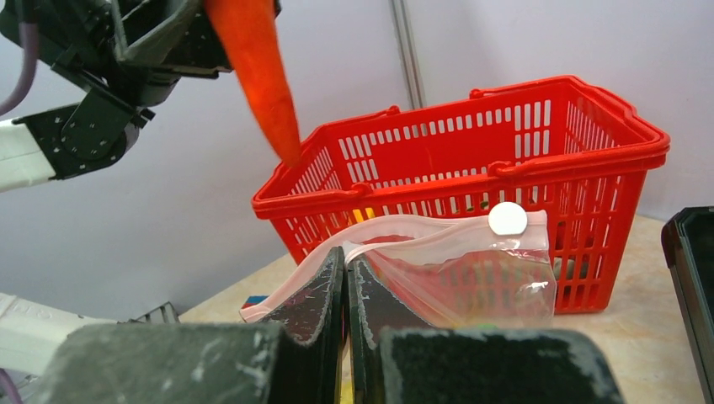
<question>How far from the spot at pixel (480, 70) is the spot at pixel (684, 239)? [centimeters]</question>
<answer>56.4 cm.</answer>
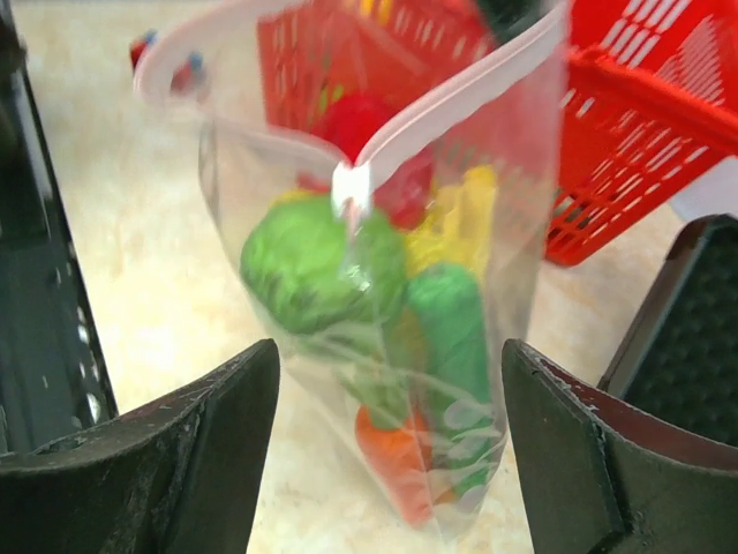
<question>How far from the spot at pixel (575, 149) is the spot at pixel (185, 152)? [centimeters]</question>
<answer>38.2 cm.</answer>
